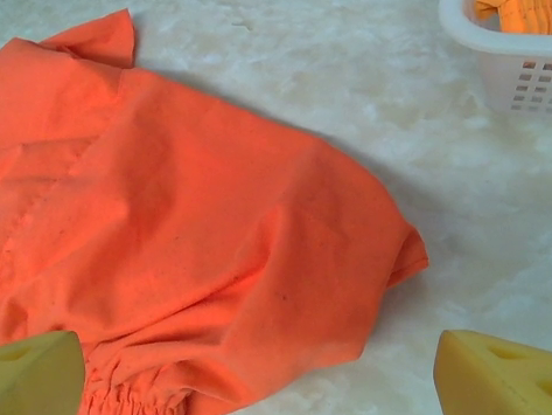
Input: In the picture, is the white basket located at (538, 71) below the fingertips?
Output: No.
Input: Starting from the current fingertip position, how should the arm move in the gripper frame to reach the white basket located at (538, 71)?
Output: In the tool frame, the white basket located at (538, 71) is offset from the fingertips by 0.166 metres right, 0.013 metres up and 0.200 metres forward.
